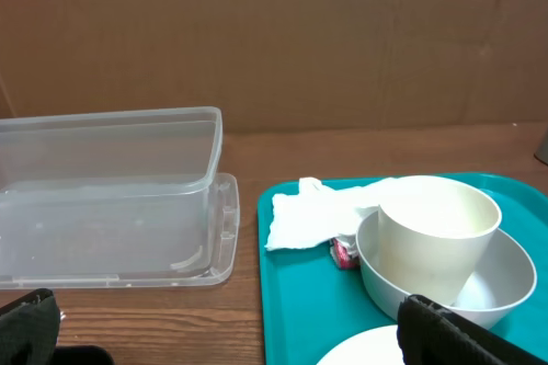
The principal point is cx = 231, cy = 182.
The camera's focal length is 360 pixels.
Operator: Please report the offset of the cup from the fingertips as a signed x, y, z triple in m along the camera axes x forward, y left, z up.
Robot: (0.170, -0.158, 0.007)
